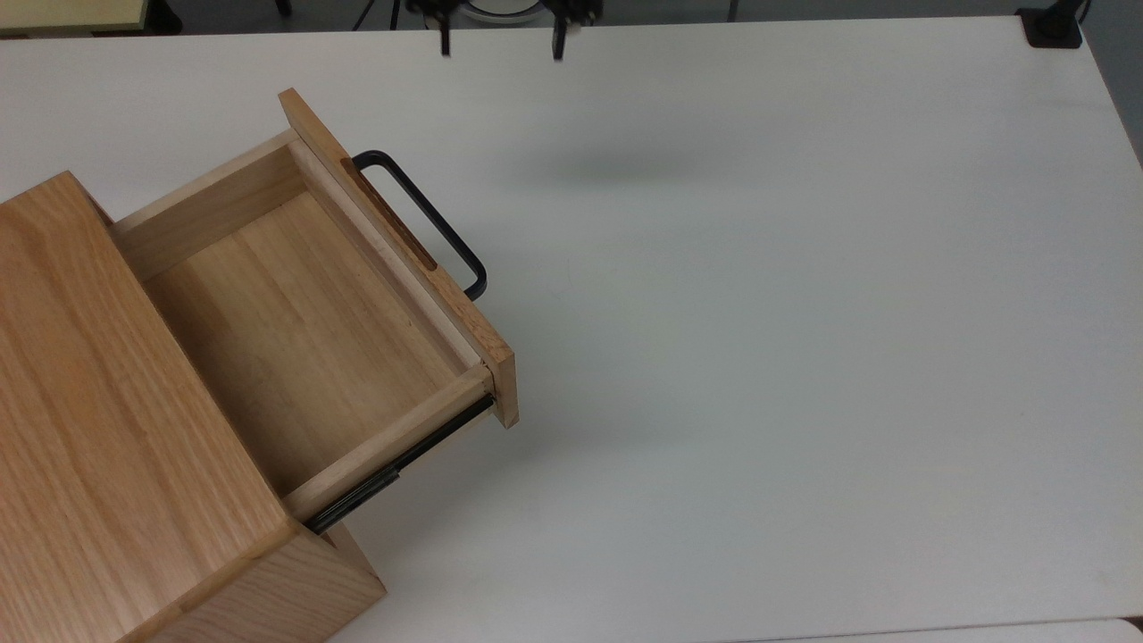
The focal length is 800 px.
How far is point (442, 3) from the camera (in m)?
0.60
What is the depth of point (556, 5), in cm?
61.4
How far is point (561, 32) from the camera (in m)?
0.64
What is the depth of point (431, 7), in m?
0.61
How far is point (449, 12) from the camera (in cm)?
61.3
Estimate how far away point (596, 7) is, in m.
0.62
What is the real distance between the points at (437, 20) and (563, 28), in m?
0.10
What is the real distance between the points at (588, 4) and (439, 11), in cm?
11.4
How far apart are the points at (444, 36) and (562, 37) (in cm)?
9.4
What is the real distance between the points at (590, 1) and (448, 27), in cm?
11.3
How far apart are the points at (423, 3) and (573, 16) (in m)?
0.12
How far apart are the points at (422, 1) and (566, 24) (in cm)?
11.3
